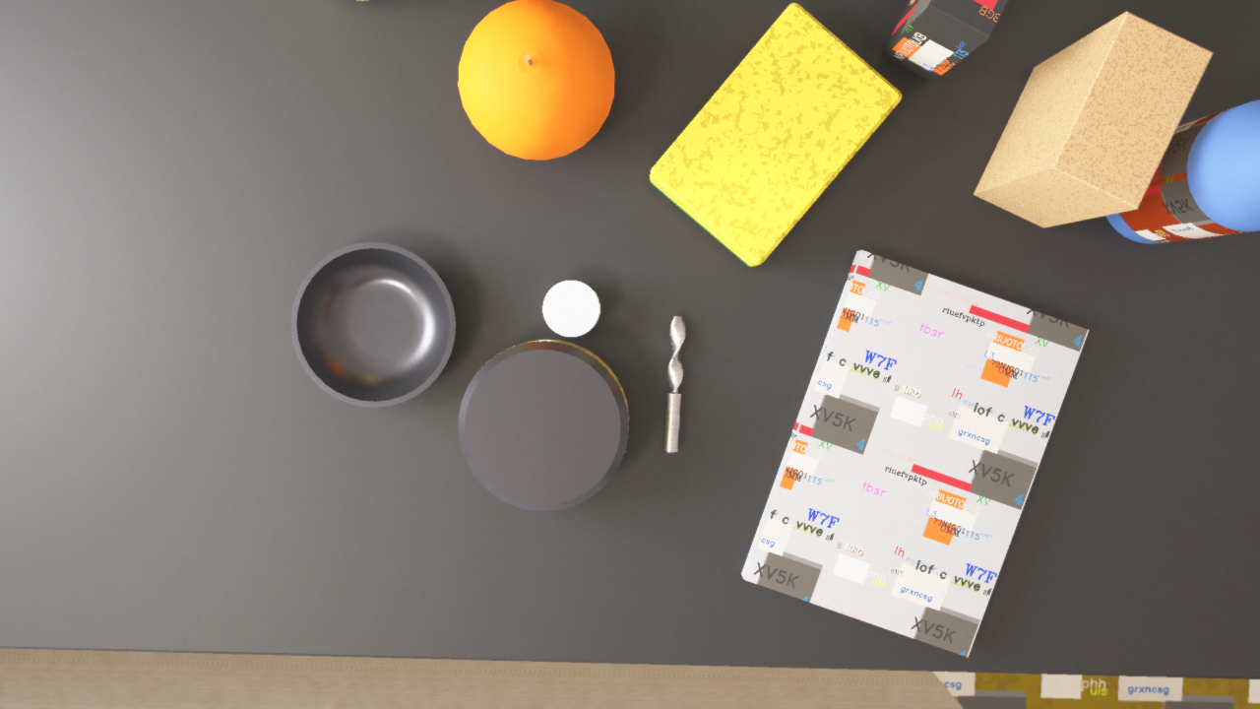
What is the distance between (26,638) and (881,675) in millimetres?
952

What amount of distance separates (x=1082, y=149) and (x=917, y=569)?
0.737 ft

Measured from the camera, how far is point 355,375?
521mm

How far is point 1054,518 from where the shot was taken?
53.2cm

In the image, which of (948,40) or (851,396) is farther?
(851,396)

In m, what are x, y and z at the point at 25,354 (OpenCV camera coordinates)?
(-0.319, 0.000, 0.529)

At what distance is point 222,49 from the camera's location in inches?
20.56

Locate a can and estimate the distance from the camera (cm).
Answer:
[543,424], 49.5 cm

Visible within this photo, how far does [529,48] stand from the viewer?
0.453m

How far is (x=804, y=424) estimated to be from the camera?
1.700 feet

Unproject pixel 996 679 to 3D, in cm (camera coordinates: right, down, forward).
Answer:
(54.0, 48.0, 148.1)

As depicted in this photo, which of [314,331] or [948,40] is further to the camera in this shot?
[314,331]

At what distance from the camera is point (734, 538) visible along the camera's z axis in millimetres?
533

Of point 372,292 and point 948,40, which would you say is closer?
point 948,40

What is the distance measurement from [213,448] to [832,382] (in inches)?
12.87

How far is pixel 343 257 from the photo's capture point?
50.8 centimetres

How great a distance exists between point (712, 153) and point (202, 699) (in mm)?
912

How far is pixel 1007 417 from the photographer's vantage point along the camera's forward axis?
518 millimetres
